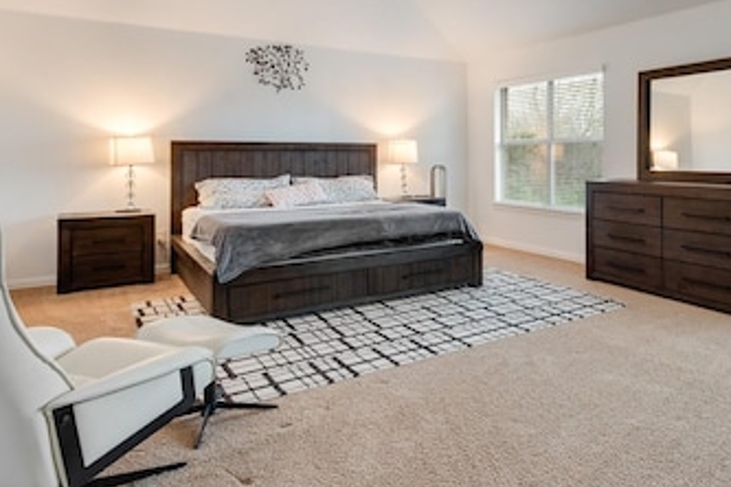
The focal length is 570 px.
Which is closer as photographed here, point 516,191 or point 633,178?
point 633,178

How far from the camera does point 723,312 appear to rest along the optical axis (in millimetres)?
3770

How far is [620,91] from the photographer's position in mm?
5071

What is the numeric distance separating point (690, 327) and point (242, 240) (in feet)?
10.1

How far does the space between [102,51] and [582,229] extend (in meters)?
4.98

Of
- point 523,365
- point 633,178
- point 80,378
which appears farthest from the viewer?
point 633,178

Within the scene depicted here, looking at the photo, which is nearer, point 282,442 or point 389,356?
point 282,442

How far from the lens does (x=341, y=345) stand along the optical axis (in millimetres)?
3725

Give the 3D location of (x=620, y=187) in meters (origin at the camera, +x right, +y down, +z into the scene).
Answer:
(2.20, -0.47, 4.54)

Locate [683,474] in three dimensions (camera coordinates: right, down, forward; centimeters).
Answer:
(118, 85, 204)

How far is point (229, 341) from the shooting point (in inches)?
104

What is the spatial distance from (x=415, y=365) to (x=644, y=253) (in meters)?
2.34

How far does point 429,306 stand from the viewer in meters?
4.45

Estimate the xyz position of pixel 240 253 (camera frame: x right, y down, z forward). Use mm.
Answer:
(-776, 29, 4114)

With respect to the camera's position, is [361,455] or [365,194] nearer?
[361,455]

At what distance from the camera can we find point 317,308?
4.43m

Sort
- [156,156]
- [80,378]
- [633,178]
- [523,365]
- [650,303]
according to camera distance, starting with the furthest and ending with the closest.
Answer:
[156,156]
[633,178]
[650,303]
[523,365]
[80,378]

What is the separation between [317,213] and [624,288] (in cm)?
267

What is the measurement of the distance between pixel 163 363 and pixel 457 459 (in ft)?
3.68

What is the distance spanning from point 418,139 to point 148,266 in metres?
3.32

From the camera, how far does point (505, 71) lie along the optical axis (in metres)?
6.62

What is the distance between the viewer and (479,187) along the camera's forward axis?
24.1ft

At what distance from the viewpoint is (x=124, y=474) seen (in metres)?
2.40
